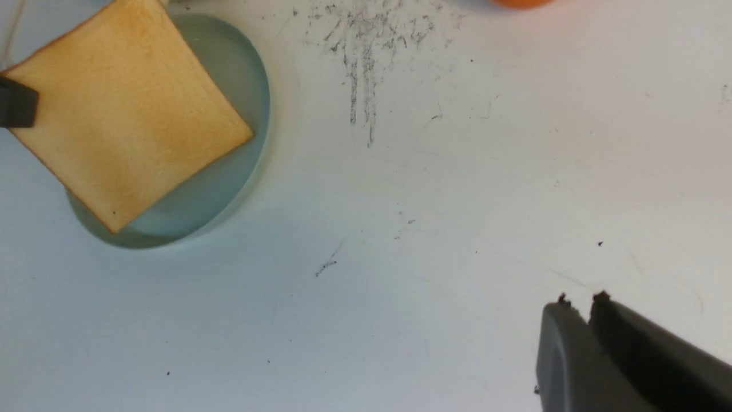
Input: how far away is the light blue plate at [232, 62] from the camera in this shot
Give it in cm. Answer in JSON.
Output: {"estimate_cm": 40.1}
